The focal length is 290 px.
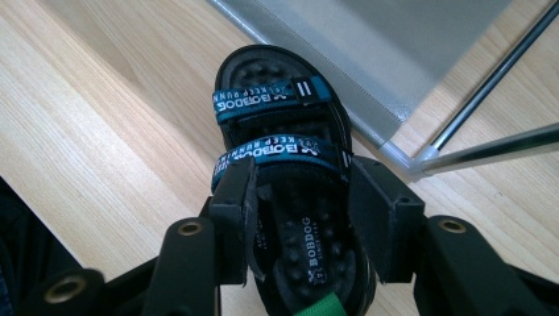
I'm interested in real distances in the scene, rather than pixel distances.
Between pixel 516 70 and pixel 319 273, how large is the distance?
219 mm

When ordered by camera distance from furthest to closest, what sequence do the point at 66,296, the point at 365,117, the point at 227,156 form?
the point at 365,117
the point at 227,156
the point at 66,296

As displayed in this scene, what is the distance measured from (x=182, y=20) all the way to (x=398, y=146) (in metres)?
0.200

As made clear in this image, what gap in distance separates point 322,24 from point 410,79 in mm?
83

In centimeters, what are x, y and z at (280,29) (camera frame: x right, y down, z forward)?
(0.1, -10.3, 23.0)

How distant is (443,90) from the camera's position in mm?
222

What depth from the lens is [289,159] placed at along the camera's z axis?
124mm

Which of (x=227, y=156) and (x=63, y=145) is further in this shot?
(x=63, y=145)

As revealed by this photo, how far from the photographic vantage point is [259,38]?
22.8cm

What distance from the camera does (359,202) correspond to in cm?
9.2

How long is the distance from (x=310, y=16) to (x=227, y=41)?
70 millimetres

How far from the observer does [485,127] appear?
21.7cm

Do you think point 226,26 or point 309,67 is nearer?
point 309,67

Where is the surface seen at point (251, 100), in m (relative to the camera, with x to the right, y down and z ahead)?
(-0.015, -0.032, 0.160)

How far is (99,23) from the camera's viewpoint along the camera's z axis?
0.235 metres

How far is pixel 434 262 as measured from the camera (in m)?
0.062

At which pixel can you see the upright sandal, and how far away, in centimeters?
(284, 191), 18.5 centimeters

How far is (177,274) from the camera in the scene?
54mm
